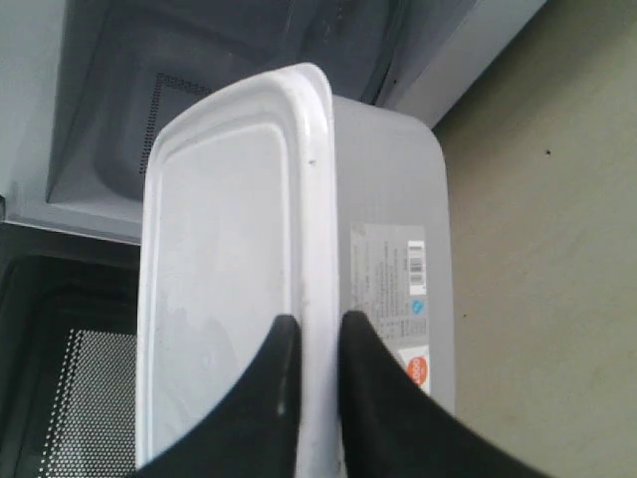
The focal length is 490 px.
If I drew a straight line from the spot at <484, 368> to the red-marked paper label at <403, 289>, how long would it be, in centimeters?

14.4 centimeters.

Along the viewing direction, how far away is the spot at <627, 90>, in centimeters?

22.3 centimeters.

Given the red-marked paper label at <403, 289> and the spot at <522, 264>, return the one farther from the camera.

The spot at <522, 264>.

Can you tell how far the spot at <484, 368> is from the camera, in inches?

10.1 inches.

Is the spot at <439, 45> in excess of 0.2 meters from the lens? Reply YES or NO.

YES.

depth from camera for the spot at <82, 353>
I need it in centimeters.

31.5 centimeters.

